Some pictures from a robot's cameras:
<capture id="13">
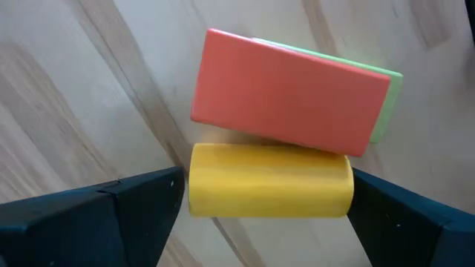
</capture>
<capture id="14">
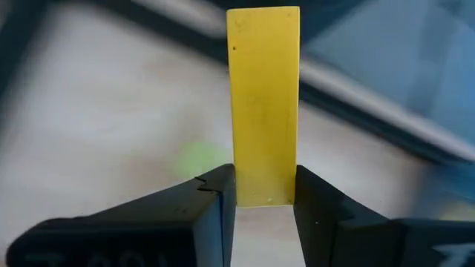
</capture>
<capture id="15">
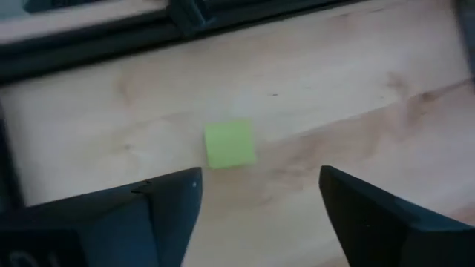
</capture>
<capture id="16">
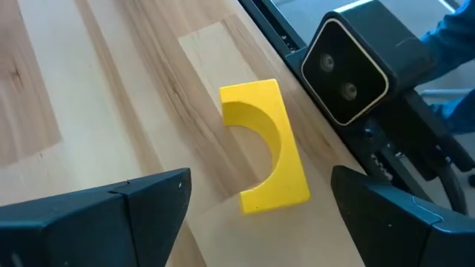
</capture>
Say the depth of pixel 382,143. 13.7 centimeters
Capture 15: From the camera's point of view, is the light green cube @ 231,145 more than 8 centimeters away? yes
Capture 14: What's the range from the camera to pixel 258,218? 22.4 centimeters
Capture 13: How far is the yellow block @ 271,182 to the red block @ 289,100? 2.9 centimeters
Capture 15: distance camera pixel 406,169 20.4 centimeters
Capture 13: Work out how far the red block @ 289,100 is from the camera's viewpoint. 7.9 centimeters
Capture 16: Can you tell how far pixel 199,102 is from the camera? 14.8 centimeters
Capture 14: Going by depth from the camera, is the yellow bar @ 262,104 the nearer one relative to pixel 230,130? yes
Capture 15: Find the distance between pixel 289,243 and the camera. 18.4 centimeters
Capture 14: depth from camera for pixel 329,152 24.7 centimeters
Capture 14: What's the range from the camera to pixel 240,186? 9.8 centimeters
